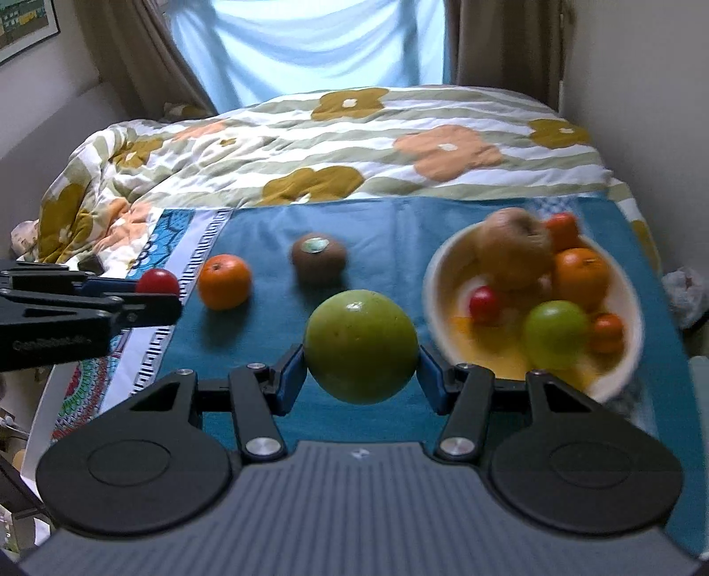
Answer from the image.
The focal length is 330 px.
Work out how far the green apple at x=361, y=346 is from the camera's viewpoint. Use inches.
4.5 inches
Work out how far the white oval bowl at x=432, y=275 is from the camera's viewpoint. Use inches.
10.7 inches
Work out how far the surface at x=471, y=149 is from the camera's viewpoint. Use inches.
31.9 inches
